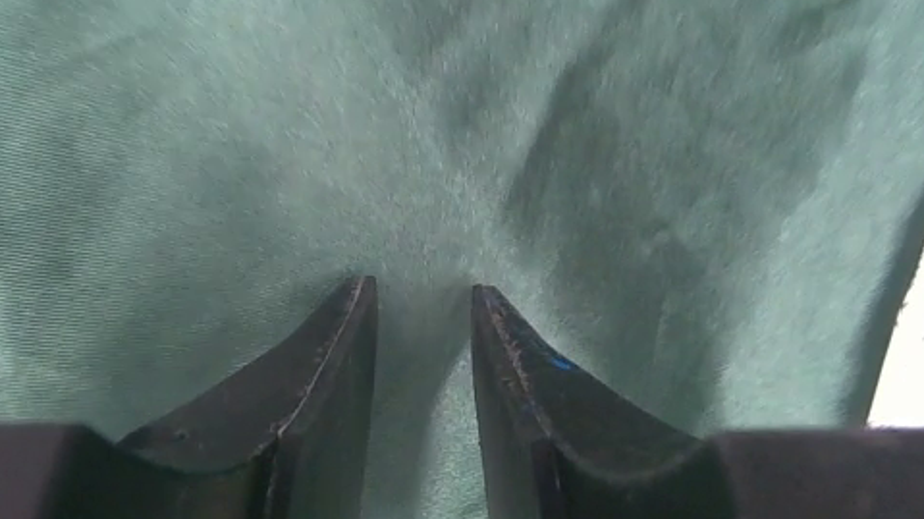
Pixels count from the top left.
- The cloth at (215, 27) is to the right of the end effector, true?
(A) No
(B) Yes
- A
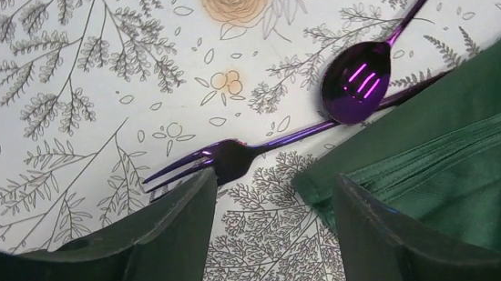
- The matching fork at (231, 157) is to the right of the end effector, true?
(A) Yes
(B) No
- B
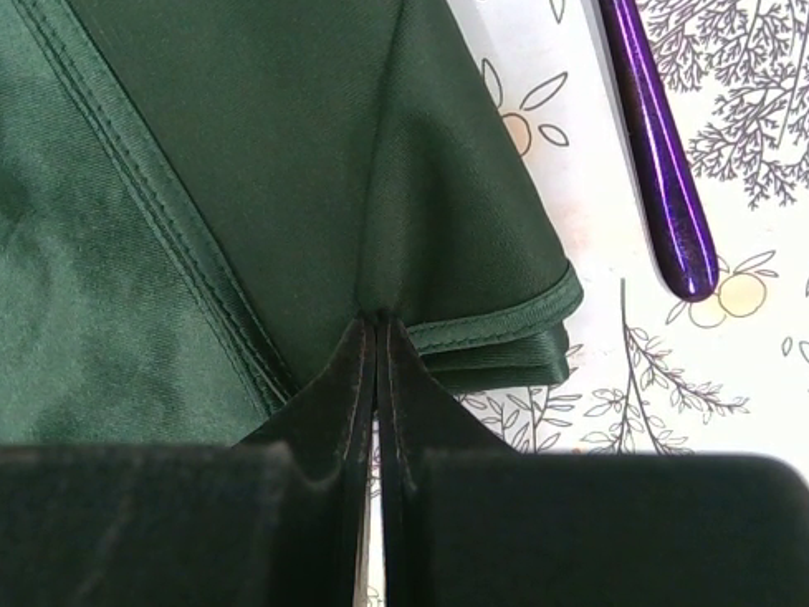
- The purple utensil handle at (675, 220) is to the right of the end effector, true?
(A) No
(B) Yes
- B
